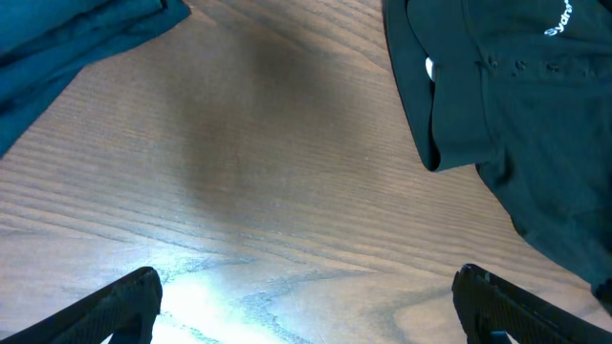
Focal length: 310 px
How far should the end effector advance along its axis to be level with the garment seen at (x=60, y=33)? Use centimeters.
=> Approximately 14.4 centimeters.
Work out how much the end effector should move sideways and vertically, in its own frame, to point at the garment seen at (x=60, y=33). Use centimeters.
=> Left by 15.8 centimeters, then up by 6.5 centimeters.
